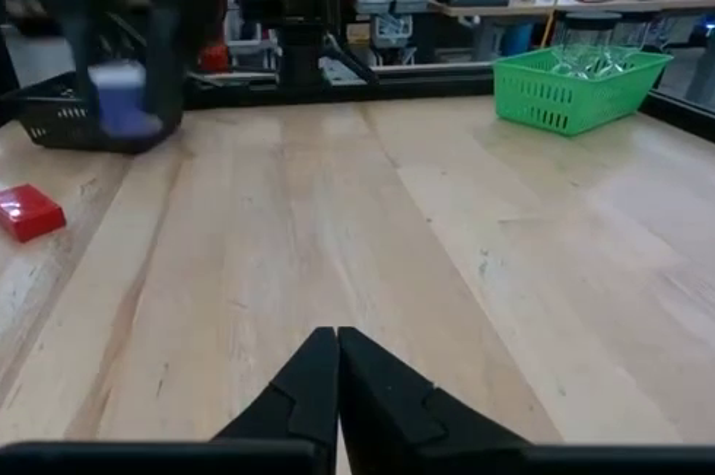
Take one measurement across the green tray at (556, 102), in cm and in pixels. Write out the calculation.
Physical size: about 15.4 cm
Opposite edges: (496, 90), (646, 95)
Size in the image = sqrt((646 - 496)^2 + (95 - 90)^2) = 150 px
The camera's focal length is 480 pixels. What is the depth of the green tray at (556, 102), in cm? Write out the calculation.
Depth = focal length * physical size / size in the image = 480 * 15.4 / 150 = 49.3 cm
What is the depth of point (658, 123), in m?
0.49
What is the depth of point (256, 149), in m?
0.46
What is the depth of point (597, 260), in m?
0.29
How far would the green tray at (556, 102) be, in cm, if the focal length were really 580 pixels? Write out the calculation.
Depth = focal length * physical size / size in the image = 580 * 15.4 / 150 = 59.5 cm
